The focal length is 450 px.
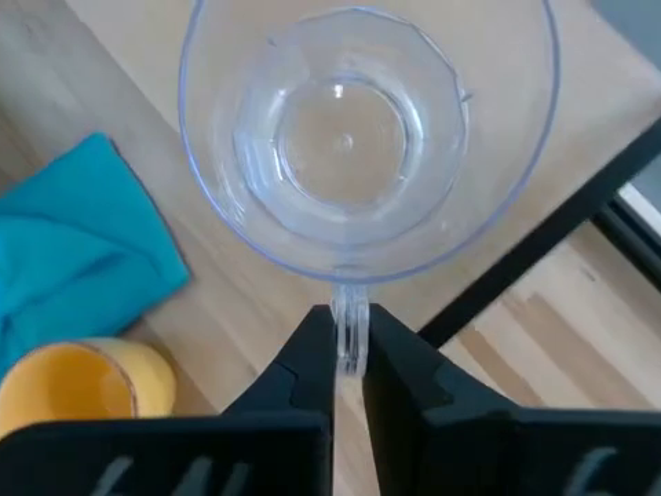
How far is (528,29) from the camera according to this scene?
0.224 metres

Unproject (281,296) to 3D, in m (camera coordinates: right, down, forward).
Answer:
(-0.039, 0.038, 0.351)

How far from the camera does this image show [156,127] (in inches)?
14.56

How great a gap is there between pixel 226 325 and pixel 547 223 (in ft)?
0.803

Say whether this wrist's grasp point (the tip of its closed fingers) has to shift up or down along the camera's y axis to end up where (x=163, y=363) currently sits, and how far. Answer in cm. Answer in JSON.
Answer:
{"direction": "down", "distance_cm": 6.8}

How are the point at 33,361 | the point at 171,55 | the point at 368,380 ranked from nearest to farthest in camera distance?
the point at 368,380 → the point at 33,361 → the point at 171,55

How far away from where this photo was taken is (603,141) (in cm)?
21.4

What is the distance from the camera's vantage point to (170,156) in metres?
0.366

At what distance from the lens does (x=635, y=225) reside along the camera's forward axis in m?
0.345

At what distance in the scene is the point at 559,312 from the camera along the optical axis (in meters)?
0.351

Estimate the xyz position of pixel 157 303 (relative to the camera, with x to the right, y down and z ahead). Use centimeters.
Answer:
(-13.9, 4.5, 35.1)

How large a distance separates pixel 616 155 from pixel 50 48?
437 mm

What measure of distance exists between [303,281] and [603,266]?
0.233 metres

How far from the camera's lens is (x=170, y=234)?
14.06 inches

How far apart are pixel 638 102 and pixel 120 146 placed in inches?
14.03

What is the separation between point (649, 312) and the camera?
13.87 inches

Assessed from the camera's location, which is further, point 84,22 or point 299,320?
point 84,22

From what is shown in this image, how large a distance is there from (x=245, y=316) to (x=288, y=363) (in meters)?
0.283

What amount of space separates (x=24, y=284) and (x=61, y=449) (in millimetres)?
371

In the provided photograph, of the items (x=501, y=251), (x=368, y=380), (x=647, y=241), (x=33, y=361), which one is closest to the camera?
(x=368, y=380)

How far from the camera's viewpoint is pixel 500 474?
0.130 feet

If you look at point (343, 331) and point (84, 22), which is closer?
point (343, 331)

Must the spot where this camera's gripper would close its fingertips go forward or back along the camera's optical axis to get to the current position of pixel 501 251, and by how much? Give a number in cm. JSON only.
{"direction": "forward", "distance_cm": 9.9}

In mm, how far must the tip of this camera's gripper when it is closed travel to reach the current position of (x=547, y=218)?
122

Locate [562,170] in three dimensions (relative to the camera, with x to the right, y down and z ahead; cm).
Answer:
(10.8, -3.6, 21.4)

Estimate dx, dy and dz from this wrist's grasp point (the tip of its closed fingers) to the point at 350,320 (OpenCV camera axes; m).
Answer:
(-0.001, -0.003, -0.013)
